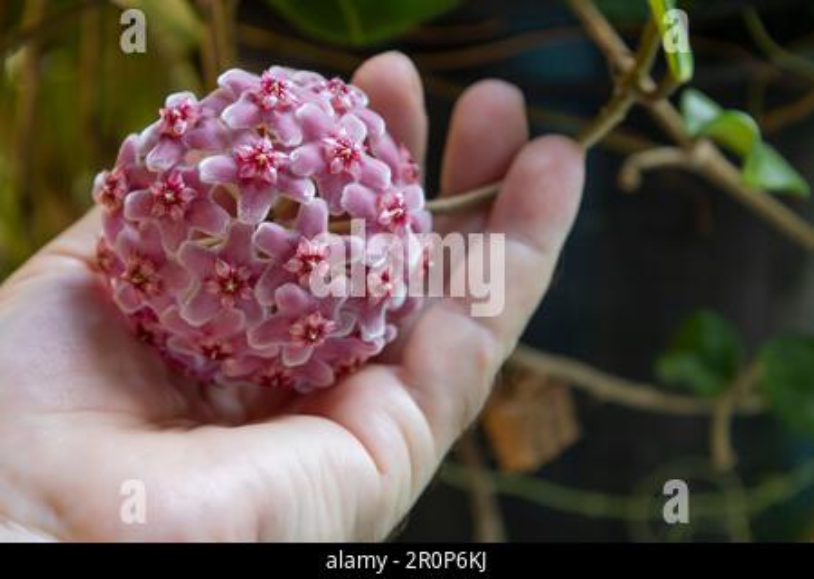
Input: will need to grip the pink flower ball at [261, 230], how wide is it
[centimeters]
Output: 7.6 cm
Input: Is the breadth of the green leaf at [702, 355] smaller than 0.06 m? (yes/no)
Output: Yes
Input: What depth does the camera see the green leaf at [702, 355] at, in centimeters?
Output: 50.2 cm
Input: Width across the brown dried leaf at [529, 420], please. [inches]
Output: 1.2 in
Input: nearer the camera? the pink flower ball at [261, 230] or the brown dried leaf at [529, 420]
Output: The pink flower ball
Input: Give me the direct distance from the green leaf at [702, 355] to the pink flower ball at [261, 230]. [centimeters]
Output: 19.7 cm
